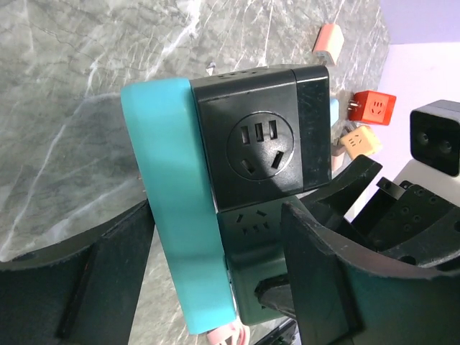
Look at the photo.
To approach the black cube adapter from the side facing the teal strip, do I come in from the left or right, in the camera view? Left.
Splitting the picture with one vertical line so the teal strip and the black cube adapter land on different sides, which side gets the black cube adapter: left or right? Right.
